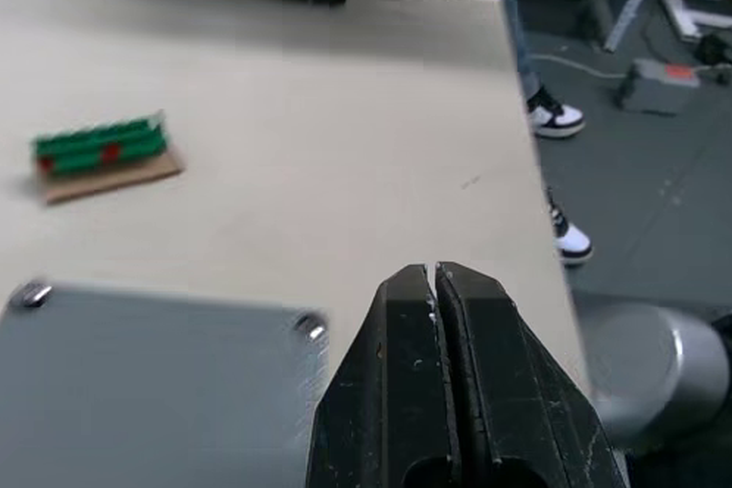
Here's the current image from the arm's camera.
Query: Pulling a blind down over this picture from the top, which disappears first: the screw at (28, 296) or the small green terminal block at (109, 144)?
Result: The small green terminal block.
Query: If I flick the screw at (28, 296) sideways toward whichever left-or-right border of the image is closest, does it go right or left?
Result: Left.
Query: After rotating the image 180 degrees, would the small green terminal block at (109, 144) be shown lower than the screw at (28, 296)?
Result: Yes.
